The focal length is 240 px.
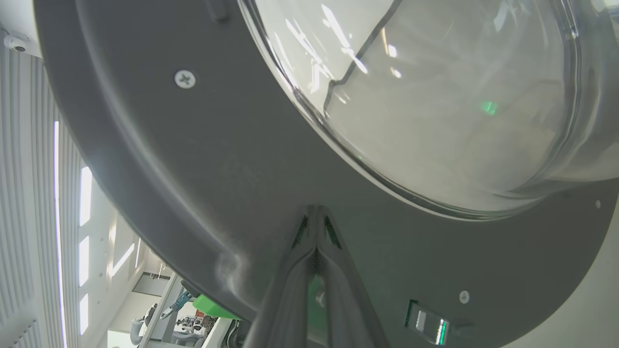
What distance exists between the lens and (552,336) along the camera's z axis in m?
0.359
